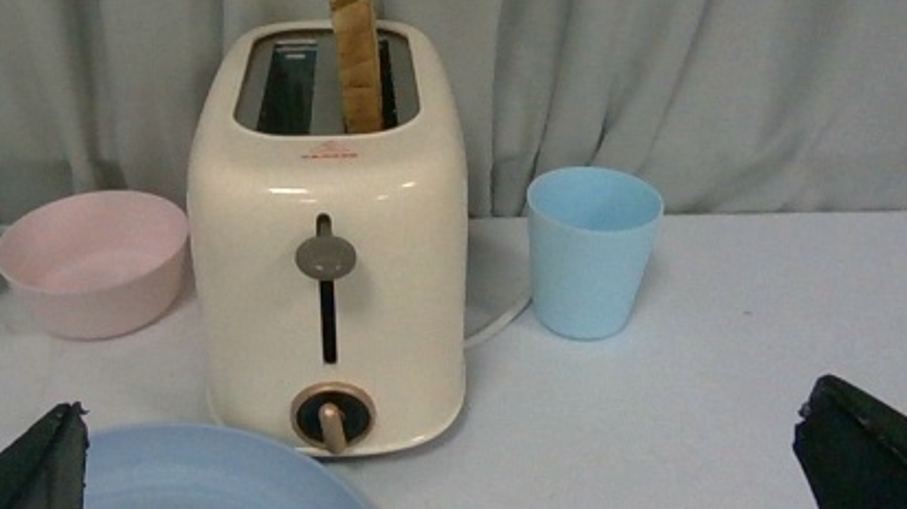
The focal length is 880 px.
To line up with the toaster at (328, 233), the gripper must shift left.
Measured along the approach axis, the fingertips are short of the toaster at (328, 233) by 23.4cm.
